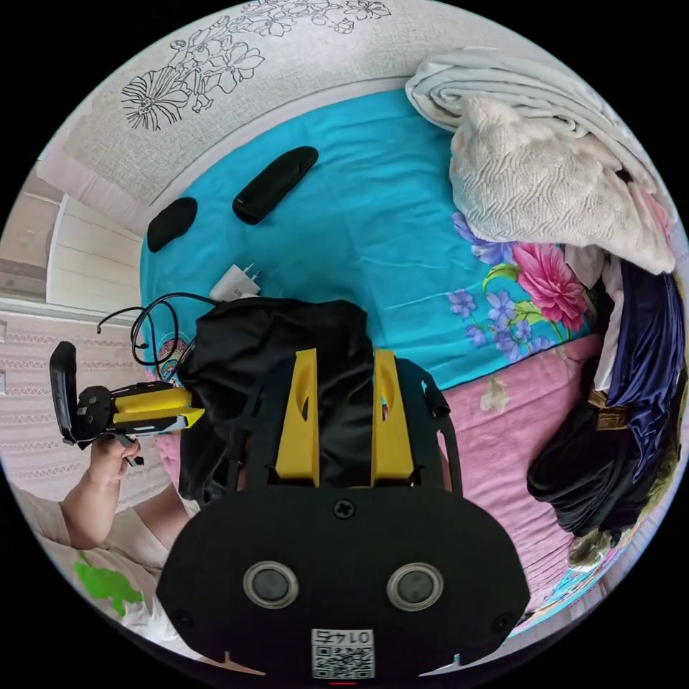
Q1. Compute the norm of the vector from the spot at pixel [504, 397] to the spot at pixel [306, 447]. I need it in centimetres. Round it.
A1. about 21 cm

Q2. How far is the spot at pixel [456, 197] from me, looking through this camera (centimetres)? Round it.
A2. about 16 cm

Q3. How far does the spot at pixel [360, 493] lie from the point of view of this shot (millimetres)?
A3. about 47 mm

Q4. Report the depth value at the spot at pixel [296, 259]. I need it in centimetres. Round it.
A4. about 23 cm

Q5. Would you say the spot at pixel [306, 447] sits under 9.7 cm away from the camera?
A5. yes

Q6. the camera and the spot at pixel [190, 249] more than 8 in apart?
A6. yes

